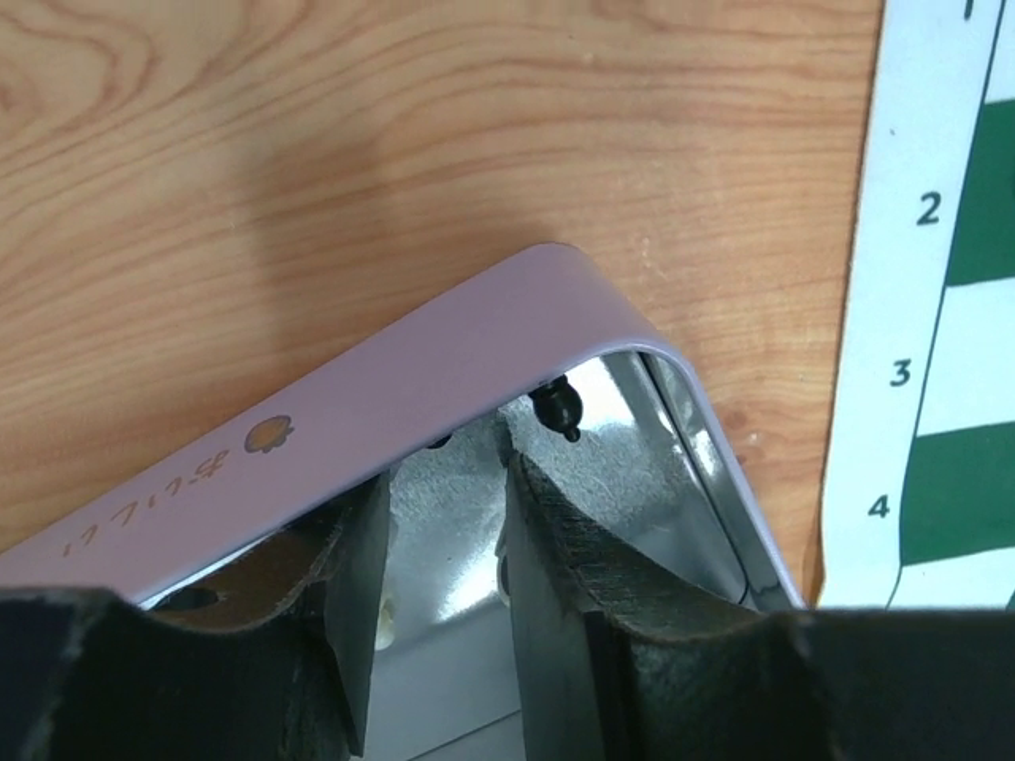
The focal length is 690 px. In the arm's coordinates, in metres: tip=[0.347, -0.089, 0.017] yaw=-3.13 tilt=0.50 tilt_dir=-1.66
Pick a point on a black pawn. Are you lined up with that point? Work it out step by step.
Black pawn: pixel (555, 408)
Going straight down, the gripper lands at: (445, 454)
Gap right in the picture ~ 0.023 m
Gap up in the picture ~ 0.015 m
Picture right, in the arm's axes = (cos(yaw), sin(yaw)) = (cos(-3.13), sin(-3.13)) = (-1.000, -0.012)
Picture up, in the arm's axes = (-sin(yaw), cos(yaw)) = (0.012, -1.000)
Move = gap right * picture right + gap up * picture up = 0.023 * (-1.000, -0.012) + 0.015 * (0.012, -1.000) = (-0.023, -0.015) m
New position = tip + move = (0.347, -0.089) + (-0.023, -0.015) = (0.324, -0.104) m
Distance to move = sqrt((-0.023)**2 + (-0.015)**2) = 0.027 m
Lined up (within 0.02 m)? 0.027 >= 0.02, so no
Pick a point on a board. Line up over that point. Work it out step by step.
Board: pixel (966, 522)
Going straight down, the gripper lands at: (445, 454)
Gap right in the picture ~ 0.135 m
Gap up in the picture ~ -0.023 m
Picture right, in the arm's axes = (cos(yaw), sin(yaw)) = (cos(-3.13), sin(-3.13)) = (-1.000, -0.012)
Picture up, in the arm's axes = (-sin(yaw), cos(yaw)) = (0.012, -1.000)
Move = gap right * picture right + gap up * picture up = 0.135 * (-1.000, -0.012) + (-0.023) * (0.012, -1.000) = (-0.135, 0.021) m
New position = tip + move = (0.347, -0.089) + (-0.135, 0.021) = (0.212, -0.068) m
Distance to move = sqrt((-0.135)**2 + 0.021**2) = 0.137 m
Lined up before moving (within 0.02 m)? 0.137 >= 0.02, so no
